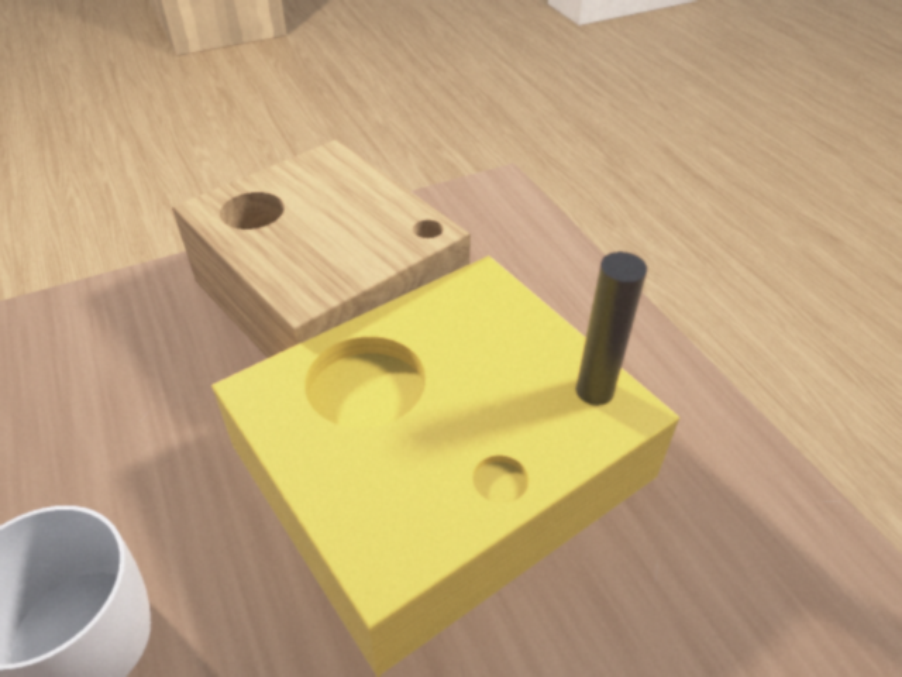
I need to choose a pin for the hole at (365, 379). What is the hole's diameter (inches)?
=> 1.8
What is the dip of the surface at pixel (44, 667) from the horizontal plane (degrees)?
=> 90
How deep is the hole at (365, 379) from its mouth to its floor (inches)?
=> 0.4
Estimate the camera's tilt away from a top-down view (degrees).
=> 44
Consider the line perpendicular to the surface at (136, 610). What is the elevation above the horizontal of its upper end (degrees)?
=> 4
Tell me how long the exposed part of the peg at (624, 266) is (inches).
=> 2.4
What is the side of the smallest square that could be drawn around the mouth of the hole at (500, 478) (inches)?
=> 0.7
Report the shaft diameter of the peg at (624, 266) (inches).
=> 0.6
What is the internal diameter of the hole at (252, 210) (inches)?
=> 1.2
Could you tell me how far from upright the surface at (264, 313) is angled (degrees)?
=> 0
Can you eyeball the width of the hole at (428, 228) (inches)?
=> 0.6
